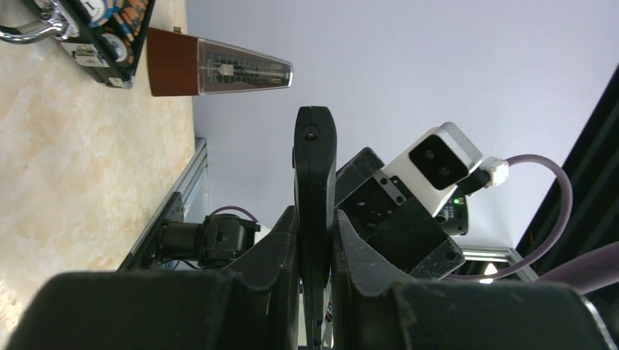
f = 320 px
viewer distance to the point at 582,128 (mm):
791
the point at 14,233 distance from viewpoint (mm):
237
the point at 242,273 depth estimate (mm):
76
distant one of the point at 226,65, the point at 379,107:
point at 379,107
estimated depth of the point at 393,156 (mm):
805
the point at 268,143 observed depth (mm):
775
